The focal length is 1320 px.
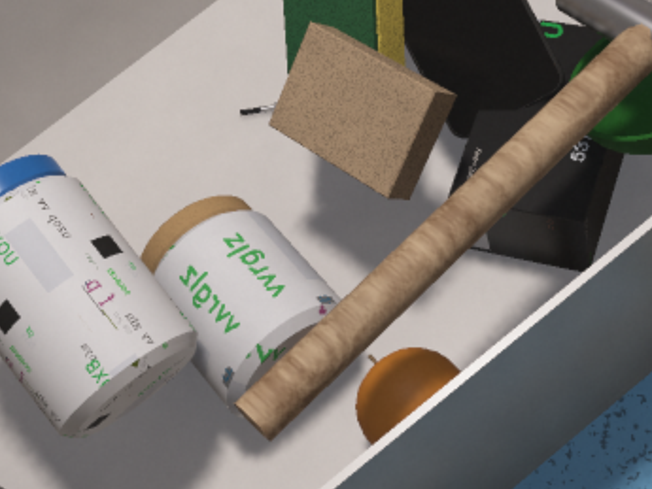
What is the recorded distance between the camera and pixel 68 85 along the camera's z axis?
2.901 ft

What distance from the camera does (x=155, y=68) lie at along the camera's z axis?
0.902 metres

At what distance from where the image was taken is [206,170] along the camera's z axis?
85.4 centimetres

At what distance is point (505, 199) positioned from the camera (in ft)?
2.110

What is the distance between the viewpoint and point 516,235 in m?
0.747

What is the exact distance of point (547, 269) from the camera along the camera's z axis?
0.768m
